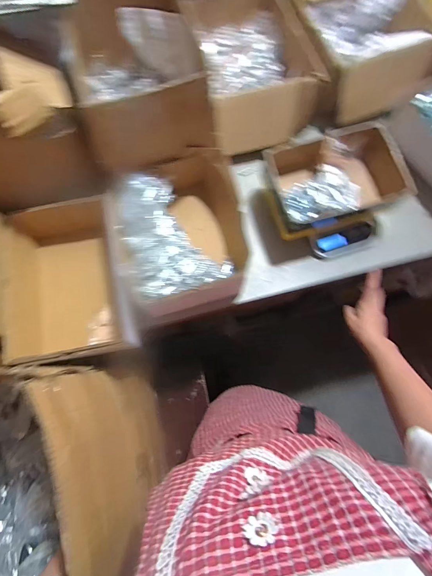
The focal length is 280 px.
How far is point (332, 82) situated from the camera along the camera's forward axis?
2.185 feet

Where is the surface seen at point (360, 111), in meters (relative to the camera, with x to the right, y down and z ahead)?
(0.326, -0.398, 0.677)

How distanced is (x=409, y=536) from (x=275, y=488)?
101mm

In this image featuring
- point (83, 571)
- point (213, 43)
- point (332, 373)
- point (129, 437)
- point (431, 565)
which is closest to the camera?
point (431, 565)

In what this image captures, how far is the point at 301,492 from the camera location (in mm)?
243

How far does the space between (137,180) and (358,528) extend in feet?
1.94

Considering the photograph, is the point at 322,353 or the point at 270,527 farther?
the point at 322,353

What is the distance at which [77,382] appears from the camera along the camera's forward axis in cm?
43.1

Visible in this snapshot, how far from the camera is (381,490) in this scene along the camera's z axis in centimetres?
22.0

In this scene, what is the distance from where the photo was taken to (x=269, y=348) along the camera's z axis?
168.1 centimetres

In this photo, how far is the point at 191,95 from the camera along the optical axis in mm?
608

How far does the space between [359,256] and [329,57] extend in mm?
433

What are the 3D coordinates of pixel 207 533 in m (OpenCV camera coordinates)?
(-0.008, 0.202, 0.225)

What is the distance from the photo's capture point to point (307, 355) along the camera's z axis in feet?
5.11

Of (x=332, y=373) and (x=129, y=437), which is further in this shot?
(x=332, y=373)

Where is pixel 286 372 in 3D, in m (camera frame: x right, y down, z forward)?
(0.400, 0.492, 1.636)

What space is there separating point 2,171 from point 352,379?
1530mm

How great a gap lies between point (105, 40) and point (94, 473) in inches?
33.29

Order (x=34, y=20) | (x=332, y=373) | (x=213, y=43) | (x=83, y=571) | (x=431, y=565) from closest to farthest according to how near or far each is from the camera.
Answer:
(x=431, y=565), (x=83, y=571), (x=34, y=20), (x=213, y=43), (x=332, y=373)

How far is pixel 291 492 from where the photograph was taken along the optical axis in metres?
0.25

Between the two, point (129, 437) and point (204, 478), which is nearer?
point (204, 478)

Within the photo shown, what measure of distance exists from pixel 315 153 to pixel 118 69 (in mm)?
495

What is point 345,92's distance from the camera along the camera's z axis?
0.67 meters
